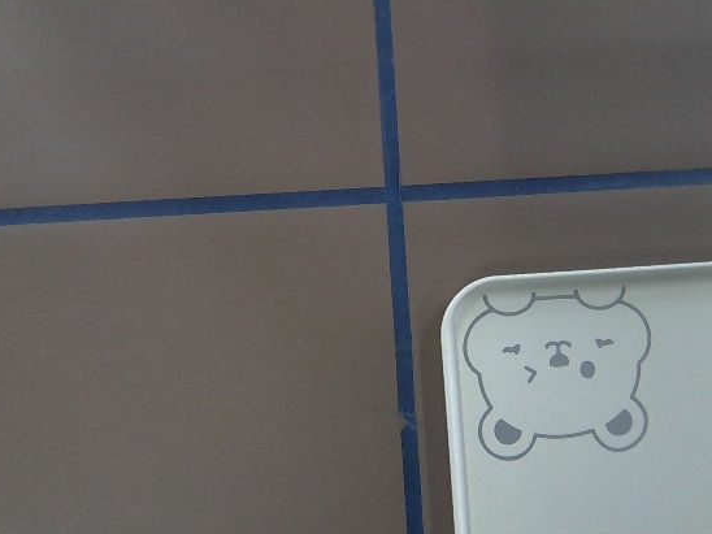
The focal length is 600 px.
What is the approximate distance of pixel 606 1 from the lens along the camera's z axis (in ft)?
1.218

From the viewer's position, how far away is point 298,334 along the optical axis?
1.174 ft

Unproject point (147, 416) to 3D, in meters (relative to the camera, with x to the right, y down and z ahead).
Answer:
(-0.123, 0.088, 0.352)

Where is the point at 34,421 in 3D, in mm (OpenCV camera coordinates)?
(-189, 91, 349)

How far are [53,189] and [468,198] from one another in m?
0.246

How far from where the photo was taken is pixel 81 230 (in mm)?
352

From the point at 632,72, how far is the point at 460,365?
0.677 feet

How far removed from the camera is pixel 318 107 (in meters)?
0.361

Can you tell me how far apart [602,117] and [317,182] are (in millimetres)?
177

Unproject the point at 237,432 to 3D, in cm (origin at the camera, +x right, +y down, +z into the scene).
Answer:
(-7.0, 9.7, 35.5)

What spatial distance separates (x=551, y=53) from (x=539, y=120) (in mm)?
41

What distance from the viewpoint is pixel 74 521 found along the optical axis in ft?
1.143

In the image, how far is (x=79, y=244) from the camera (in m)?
0.352

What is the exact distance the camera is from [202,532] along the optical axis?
352 mm

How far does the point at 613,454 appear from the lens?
363 millimetres

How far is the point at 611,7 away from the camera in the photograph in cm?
37.1

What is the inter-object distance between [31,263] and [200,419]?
0.444ft

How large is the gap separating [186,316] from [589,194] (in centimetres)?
25.2
